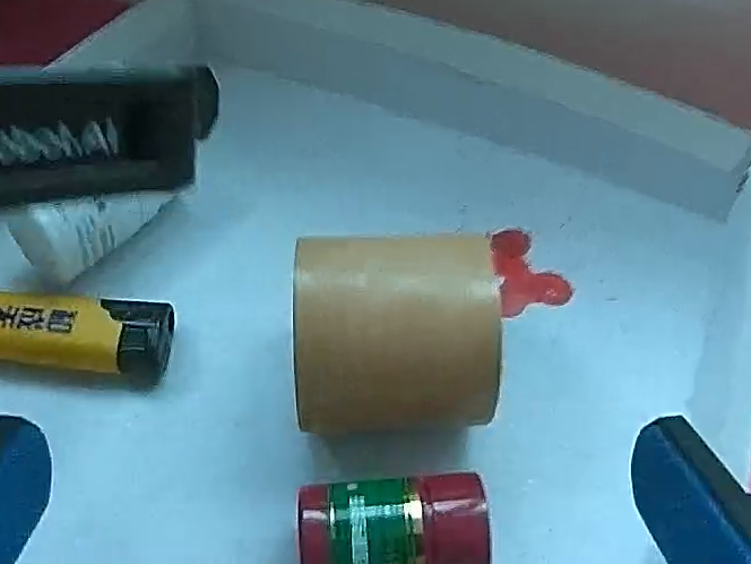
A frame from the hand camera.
To help a person at the camera spot the yellow lighter, should I tell them it's left or right of the tan roll? Format: JSON
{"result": "left"}
To push the yellow lighter away from the tan roll, which side of the yellow lighter does my hand go on, left or right, from the camera's view? Format: JSON
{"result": "right"}
